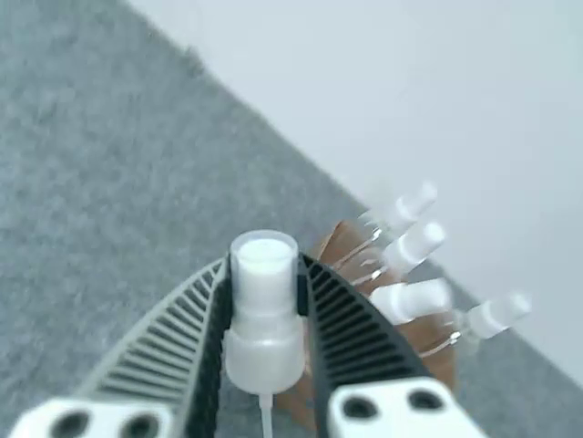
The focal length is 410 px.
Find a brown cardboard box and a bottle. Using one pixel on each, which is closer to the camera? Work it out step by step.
Brown cardboard box: pixel (425, 332), depth ≈ 39.6 cm
Bottle: pixel (373, 268), depth ≈ 29.7 cm
Compare the depths: 29.7 < 39.6
Answer: bottle
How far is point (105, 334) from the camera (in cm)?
25.1
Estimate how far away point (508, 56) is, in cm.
36.9
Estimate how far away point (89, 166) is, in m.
0.32
